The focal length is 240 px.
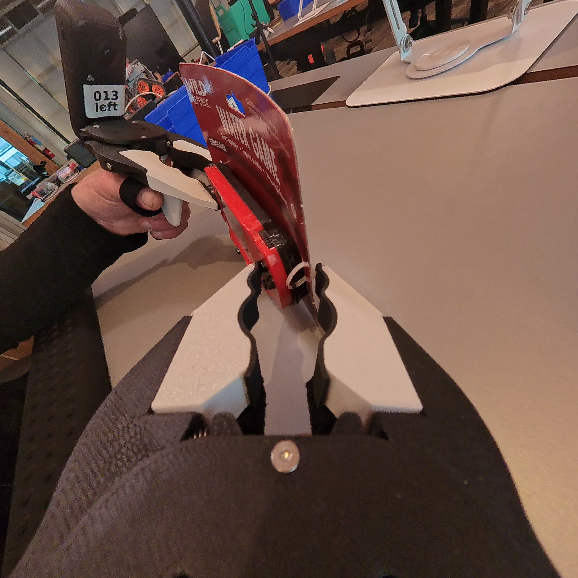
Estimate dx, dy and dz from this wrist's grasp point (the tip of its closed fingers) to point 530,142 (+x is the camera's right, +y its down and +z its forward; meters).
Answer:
(0.197, -0.105, 0.046)

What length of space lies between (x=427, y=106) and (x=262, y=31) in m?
2.283

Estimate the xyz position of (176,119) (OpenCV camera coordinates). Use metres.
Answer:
(-0.247, -0.371, 0.532)

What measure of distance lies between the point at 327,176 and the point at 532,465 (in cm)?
30.1

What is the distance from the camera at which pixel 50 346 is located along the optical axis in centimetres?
33.1

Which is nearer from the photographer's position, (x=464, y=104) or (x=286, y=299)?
(x=286, y=299)

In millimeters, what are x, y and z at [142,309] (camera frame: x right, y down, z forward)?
(-194, 28, 322)

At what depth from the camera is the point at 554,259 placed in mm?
146

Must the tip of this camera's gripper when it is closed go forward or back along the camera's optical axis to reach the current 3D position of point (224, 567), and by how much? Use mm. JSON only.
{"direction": "back", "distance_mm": 116}

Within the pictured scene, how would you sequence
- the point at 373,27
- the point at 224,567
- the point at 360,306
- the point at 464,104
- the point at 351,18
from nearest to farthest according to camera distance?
1. the point at 224,567
2. the point at 360,306
3. the point at 464,104
4. the point at 351,18
5. the point at 373,27

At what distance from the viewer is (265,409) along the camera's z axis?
0.570ft

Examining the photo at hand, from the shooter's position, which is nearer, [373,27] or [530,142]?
[530,142]

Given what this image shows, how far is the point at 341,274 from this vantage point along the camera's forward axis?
211mm

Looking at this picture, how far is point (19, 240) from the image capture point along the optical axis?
303 mm

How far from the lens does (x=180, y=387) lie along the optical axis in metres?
0.067

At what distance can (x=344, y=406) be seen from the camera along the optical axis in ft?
0.226

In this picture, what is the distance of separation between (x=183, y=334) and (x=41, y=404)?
1.027 feet

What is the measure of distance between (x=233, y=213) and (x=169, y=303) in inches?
7.61

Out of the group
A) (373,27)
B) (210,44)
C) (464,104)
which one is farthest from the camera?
(373,27)

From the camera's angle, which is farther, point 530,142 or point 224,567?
point 530,142

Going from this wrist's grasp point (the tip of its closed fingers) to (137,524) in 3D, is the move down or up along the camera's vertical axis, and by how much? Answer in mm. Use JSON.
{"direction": "down", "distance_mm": 54}

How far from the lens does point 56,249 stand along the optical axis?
306mm

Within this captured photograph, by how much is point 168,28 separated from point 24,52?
102.61 inches

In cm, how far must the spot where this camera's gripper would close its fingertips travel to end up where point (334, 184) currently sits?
18.0

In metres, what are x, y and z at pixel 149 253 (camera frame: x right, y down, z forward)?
(-0.237, -0.060, 0.412)

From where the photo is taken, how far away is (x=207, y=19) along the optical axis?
2.356 m
